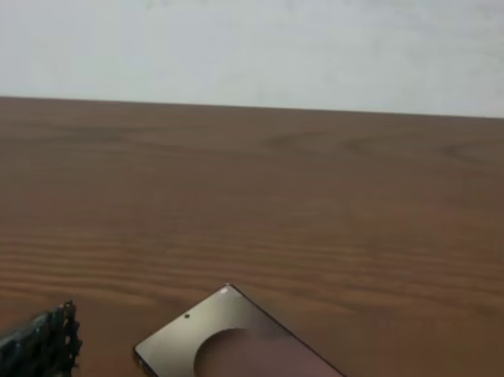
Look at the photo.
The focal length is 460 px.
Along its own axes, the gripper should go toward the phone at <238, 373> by 39 mm to the left and 147 mm down.
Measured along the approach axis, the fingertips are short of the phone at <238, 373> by 118 mm.
